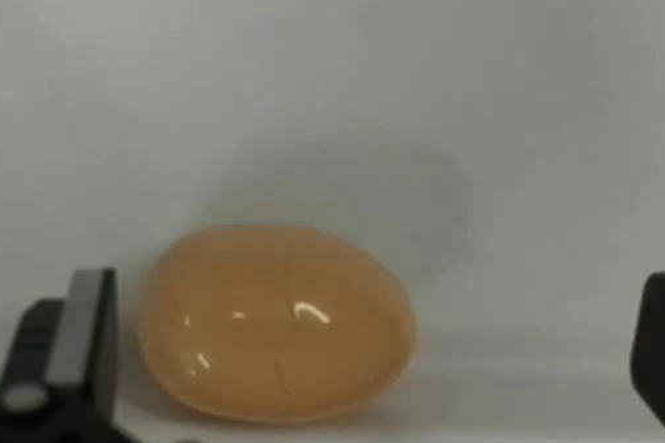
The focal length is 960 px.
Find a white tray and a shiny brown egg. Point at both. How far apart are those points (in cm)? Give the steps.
White tray: pixel (524, 1), depth ≈ 22.2 cm
Shiny brown egg: pixel (275, 311), depth ≈ 19.7 cm
Gap in the image plane ≈ 9.1 cm
Depth gap = 22.2 - 19.7 = 2.5 cm
Straight-line distance = √(gap in the image plane² + depth gap²) = √(9.1² + 2.5²) = 9.4 cm
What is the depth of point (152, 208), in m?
0.236
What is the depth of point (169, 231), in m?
0.238
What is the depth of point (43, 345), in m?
0.135
